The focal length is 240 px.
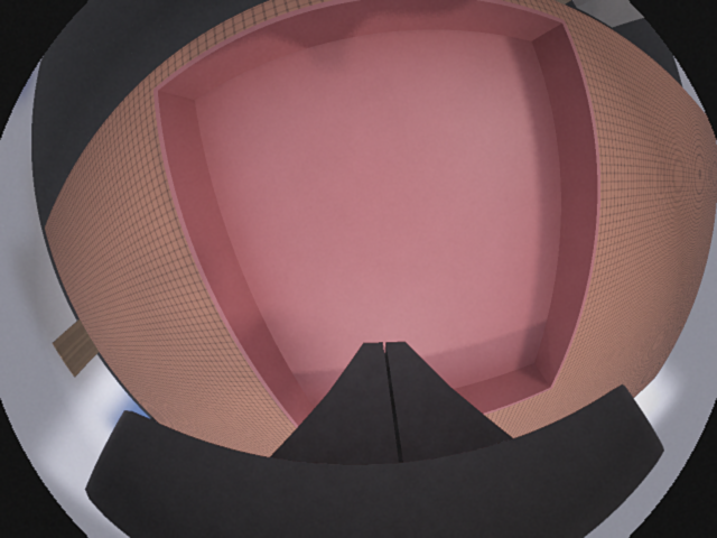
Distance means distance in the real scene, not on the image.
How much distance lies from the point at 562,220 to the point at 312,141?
19.3cm

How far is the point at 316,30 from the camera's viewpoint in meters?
0.08

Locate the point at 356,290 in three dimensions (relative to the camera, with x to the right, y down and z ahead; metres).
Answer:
(-0.001, 0.015, 0.167)

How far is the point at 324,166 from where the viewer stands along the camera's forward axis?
13.3 cm

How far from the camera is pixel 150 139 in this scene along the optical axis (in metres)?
0.12

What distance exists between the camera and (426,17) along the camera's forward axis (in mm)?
77

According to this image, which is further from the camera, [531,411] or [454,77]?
[531,411]

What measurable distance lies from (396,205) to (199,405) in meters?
0.38

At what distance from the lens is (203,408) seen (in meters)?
0.26

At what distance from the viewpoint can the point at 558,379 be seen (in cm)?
22.2

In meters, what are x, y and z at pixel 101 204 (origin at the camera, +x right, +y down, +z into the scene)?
(-0.282, -0.071, 0.141)

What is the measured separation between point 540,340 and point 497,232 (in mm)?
140

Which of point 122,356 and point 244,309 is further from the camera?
point 122,356

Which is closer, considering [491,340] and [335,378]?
[491,340]

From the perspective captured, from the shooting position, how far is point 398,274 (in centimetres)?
16.0

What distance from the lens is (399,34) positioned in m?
0.09

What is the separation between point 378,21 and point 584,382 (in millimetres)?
522
